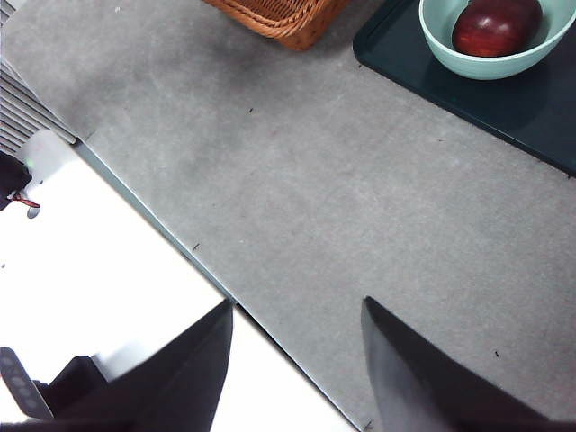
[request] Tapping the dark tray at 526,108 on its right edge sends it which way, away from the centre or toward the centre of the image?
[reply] toward the centre
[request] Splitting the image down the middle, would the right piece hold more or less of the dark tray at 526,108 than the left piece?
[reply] more
